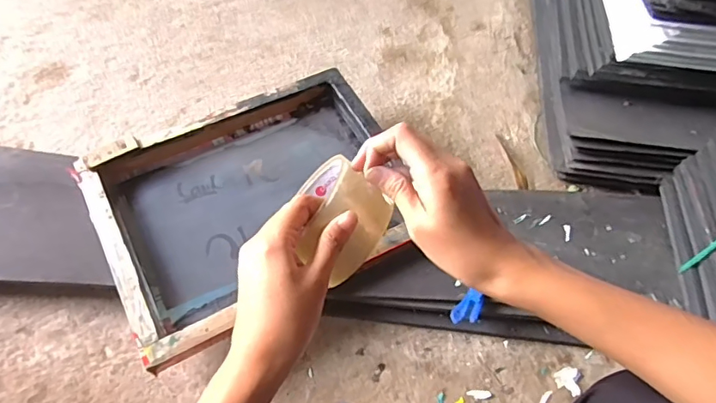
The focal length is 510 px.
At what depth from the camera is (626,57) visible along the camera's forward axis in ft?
2.38

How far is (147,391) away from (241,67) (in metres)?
0.64

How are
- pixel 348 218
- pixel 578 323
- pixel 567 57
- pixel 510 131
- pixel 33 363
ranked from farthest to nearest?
pixel 510 131 → pixel 567 57 → pixel 33 363 → pixel 348 218 → pixel 578 323

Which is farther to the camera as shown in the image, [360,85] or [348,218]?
[360,85]

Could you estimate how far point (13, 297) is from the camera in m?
0.75

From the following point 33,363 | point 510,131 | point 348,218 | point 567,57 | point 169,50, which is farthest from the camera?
point 169,50

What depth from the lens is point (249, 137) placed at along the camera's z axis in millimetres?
854

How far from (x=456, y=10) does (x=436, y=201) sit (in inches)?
37.48

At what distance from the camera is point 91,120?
937 mm

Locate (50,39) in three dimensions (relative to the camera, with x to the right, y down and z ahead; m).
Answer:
(-0.639, -0.336, 1.051)

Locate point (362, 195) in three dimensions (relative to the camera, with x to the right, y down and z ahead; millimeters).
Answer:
(3, -5, 359)

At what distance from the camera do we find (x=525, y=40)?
1.09 metres

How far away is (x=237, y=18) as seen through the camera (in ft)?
3.66

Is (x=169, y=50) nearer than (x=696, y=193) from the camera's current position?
No

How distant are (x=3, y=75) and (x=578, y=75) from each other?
3.492 feet

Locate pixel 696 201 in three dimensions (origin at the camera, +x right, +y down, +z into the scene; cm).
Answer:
(48.3, -0.1, 72.1)

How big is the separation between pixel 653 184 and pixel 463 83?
393mm

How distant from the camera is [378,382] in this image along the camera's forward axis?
0.71 meters

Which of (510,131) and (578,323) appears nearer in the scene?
(578,323)

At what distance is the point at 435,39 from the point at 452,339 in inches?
25.52

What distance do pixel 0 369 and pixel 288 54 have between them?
0.74 metres

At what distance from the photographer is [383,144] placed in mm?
328

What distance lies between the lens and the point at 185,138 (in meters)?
0.82
